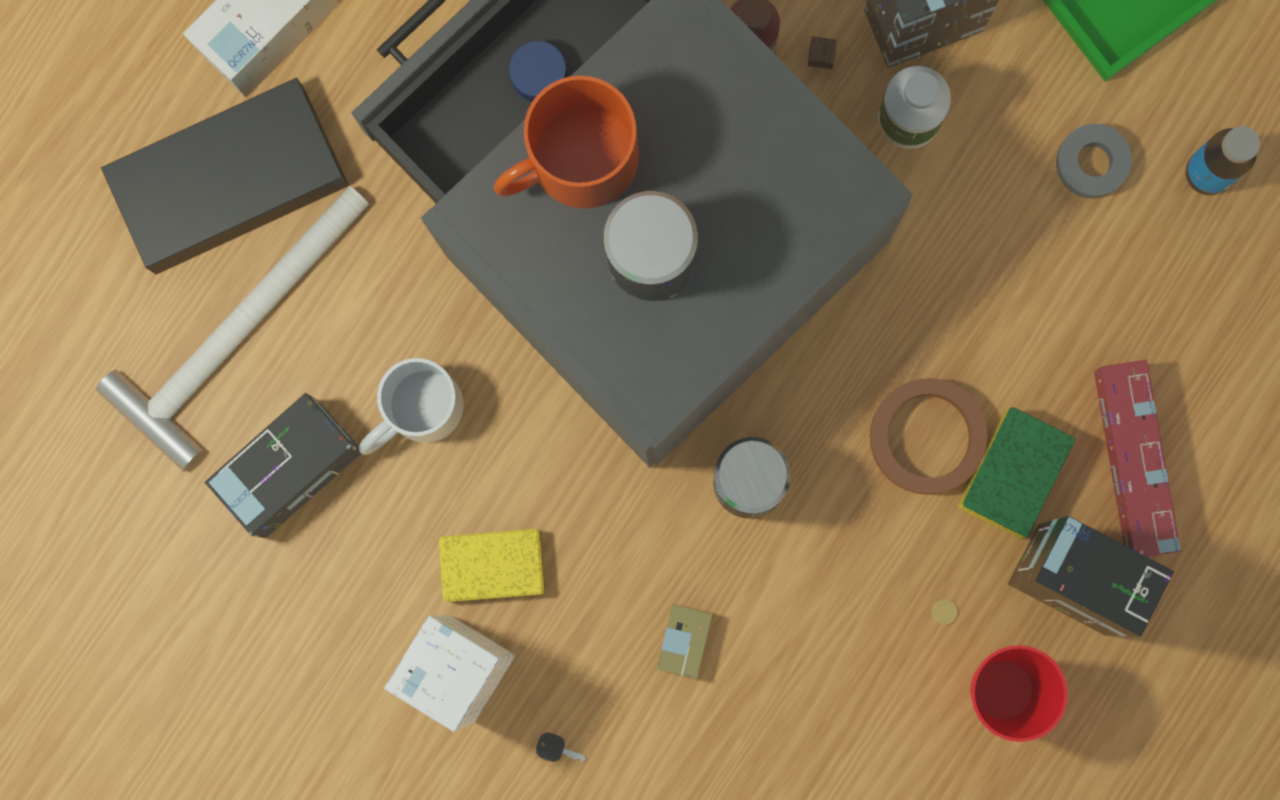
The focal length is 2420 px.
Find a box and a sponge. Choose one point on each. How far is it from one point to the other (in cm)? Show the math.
Box: at (684, 641), depth ≈ 216.8 cm
Sponge: at (1016, 472), depth ≈ 216.2 cm
Difference in the image plane ≈ 33.3 cm
Depth difference = 216.8 - 216.2 = 0.6 cm
Total distance = sqrt(difference in the image plane^2 + depth difference^2) = sqrt(33.3^2 + 0.6^2) = 33.3 cm
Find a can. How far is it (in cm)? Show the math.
Pixel: (751, 477)
Edge pixels: (733, 514), (769, 441)
Apparent size = sqrt((769 - 733)^2 + (514 - 441)^2) = 81 px
True size ≈ 7.0 cm
Depth = focal length * true size / apparent size = 2420 * 7.0 / 81 = 209.1 cm
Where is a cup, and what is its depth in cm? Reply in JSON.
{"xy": [1019, 693], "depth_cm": 218.1}
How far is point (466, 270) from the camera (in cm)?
208.8
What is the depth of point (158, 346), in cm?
222.9
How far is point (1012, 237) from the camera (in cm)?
222.3
